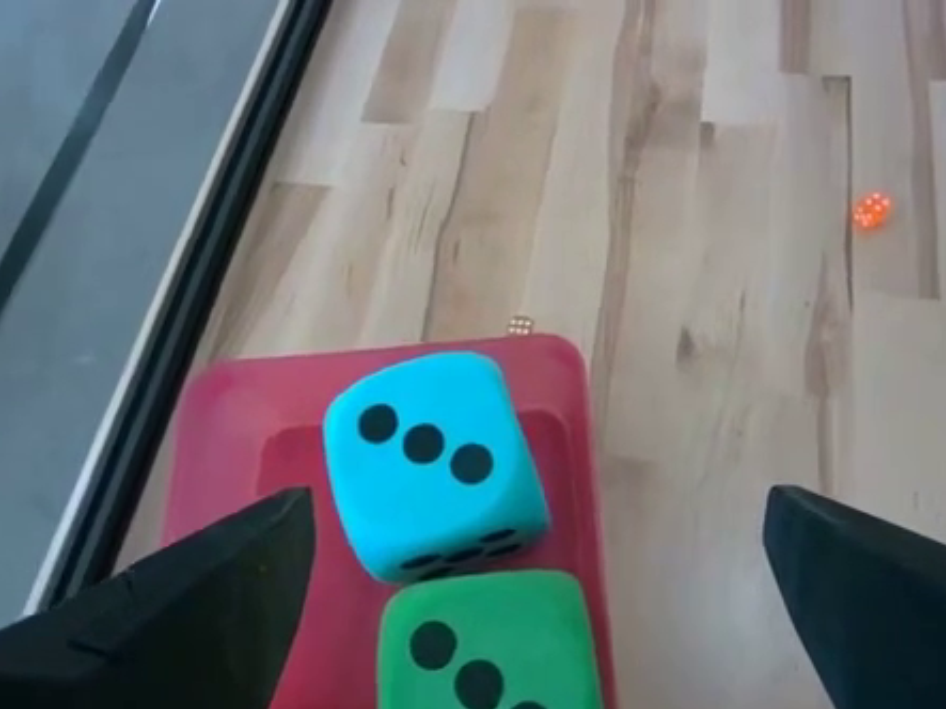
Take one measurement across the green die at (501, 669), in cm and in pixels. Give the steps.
Actual size ≈ 7.7 cm
Edges: (379, 669), (596, 669)
Apparent size = 596 − 379 = 217 px
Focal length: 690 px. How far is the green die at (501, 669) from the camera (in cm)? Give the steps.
Distance = focal length × actual size / apparent size = 690 × 7.7 / 217 = 24.5 cm
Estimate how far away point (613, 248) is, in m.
0.398
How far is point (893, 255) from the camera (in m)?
0.373
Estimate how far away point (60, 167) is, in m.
1.721
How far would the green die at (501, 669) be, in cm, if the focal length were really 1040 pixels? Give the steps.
Distance = focal length × actual size / apparent size = 1040 × 7.7 / 217 = 36.9 cm
